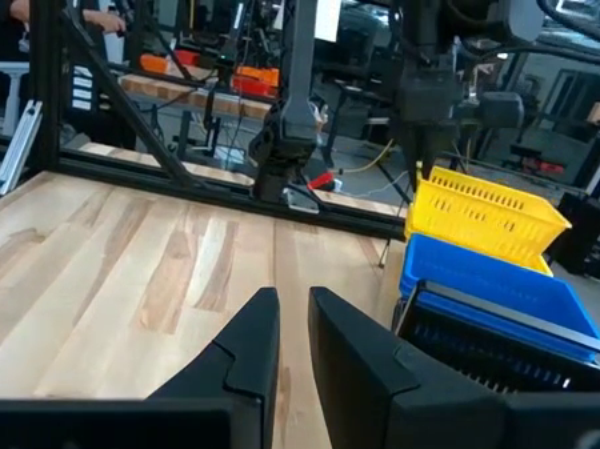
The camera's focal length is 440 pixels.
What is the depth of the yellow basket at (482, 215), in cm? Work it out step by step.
Real size ≈ 15.8 cm
Edge pixels: (414, 198), (554, 237)
Size in pixels = √((554 - 414)² + (237 - 198)²) = 145 px
Distance from the camera = focal length · real size / size in pixels = 440 · 15.8 / 145 = 47.9 cm
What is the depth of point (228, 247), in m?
0.579
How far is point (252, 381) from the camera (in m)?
0.063
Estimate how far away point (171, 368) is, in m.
0.362
